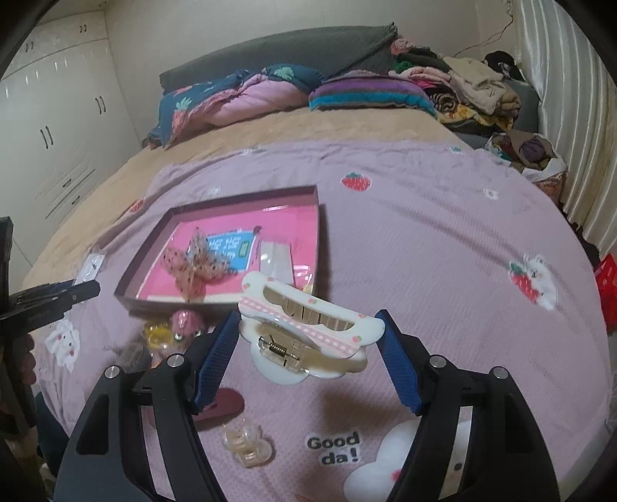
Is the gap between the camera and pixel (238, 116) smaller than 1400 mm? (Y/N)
Y
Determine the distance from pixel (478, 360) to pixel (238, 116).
1379 mm
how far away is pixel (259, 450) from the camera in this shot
145 mm
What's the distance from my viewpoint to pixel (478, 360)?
176 mm
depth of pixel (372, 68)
1416 mm
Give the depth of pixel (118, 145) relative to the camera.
1819 mm
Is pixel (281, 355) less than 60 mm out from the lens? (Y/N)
N
